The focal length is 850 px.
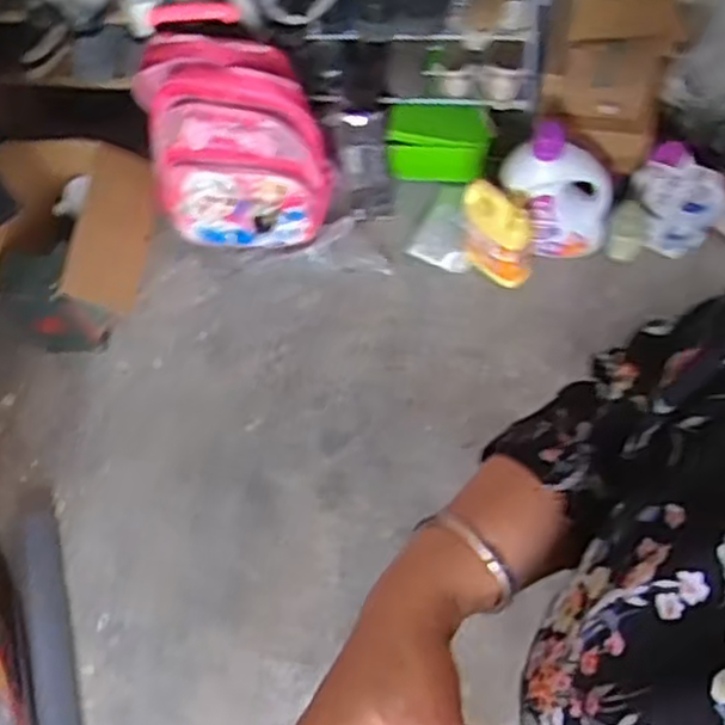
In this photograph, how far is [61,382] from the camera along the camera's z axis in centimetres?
178.6

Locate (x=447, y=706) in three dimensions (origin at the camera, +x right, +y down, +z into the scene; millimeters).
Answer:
(37, 148, 370)

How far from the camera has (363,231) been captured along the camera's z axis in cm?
190.5

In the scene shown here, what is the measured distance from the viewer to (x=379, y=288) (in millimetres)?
1846

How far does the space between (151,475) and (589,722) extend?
1.377m

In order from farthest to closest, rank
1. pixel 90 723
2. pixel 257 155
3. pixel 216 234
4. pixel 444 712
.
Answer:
pixel 216 234 → pixel 257 155 → pixel 90 723 → pixel 444 712

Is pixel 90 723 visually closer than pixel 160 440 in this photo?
Yes

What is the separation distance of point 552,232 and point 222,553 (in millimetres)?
912

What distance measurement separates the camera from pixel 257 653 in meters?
1.527

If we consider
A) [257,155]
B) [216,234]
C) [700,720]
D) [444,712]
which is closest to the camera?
[700,720]

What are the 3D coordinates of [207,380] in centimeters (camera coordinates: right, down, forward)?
(-30.5, 3.5, 168.5)

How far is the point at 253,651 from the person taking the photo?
152.8 centimetres

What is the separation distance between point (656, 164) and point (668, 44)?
22.4 cm

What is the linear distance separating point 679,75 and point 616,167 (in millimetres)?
211

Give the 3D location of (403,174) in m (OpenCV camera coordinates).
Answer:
(0.092, -0.425, 1.918)

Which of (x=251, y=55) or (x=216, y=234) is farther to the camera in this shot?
(x=216, y=234)

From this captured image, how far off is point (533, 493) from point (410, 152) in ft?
4.987

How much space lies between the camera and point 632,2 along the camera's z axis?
1.484 m

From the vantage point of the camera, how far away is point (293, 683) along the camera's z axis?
151.3cm

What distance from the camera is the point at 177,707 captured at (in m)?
1.465

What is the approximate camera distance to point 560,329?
181.3 cm

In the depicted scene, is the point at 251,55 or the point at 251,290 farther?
the point at 251,290

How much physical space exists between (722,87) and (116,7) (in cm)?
122.0
